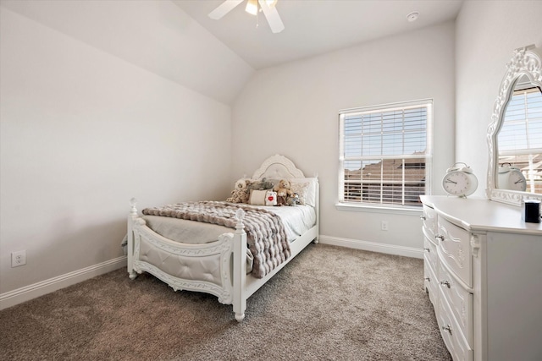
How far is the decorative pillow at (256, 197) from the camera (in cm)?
305.8
